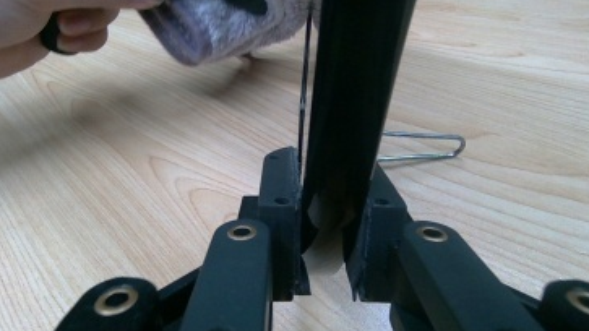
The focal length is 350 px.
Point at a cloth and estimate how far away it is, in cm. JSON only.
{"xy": [206, 31], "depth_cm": 19.3}
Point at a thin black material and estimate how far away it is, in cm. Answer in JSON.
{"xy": [369, 0], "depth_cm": 5.1}
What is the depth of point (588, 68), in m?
0.22
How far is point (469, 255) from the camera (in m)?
0.07
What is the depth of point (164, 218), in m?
0.18
